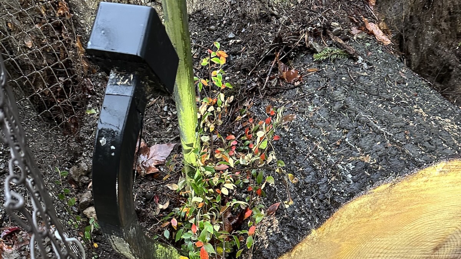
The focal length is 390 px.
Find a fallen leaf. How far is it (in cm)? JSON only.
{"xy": [153, 157], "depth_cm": 115.7}
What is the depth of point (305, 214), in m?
0.860
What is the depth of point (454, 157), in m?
0.806
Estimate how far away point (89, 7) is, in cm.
133.9
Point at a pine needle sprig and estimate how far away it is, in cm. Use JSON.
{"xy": [330, 54], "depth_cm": 111.4}
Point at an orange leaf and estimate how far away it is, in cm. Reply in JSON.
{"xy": [376, 32], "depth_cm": 122.5}
